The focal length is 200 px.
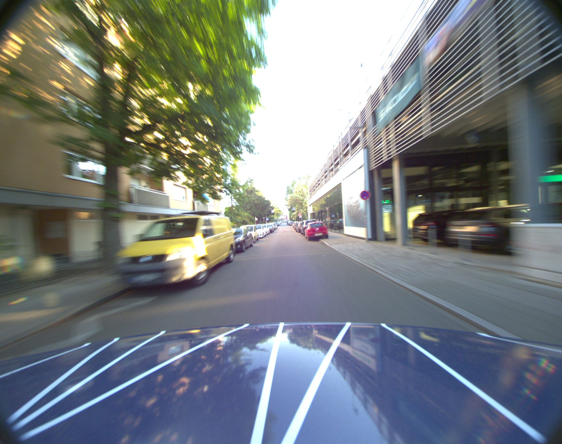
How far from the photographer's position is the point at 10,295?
5.09 m

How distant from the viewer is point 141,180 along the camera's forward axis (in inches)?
592

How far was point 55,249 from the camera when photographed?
8.93m

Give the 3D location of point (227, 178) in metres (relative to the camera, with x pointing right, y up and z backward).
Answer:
(-3.75, 3.08, -13.44)

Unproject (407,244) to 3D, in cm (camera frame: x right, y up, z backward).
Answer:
(612, -98, -959)

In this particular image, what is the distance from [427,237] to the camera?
908cm

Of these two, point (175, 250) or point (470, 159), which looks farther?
point (470, 159)

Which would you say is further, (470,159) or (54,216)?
(470,159)

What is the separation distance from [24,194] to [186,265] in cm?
815

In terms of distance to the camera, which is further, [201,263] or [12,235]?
[12,235]

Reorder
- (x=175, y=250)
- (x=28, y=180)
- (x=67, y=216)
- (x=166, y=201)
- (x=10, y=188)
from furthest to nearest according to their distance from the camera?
(x=166, y=201), (x=67, y=216), (x=28, y=180), (x=10, y=188), (x=175, y=250)

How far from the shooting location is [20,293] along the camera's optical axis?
5205 millimetres

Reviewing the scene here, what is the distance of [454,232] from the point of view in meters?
7.57

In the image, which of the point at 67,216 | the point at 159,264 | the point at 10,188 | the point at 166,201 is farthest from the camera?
the point at 166,201

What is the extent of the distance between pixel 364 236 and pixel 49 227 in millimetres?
16353

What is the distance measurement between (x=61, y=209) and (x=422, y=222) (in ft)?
51.5

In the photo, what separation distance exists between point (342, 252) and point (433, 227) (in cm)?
413

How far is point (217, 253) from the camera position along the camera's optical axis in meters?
6.49

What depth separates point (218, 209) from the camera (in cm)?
2834

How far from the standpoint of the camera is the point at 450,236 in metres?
7.88

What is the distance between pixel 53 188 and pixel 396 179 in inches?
602

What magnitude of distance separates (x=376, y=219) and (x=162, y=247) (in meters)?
11.5

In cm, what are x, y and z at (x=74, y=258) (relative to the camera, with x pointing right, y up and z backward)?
(-952, -156, -903)
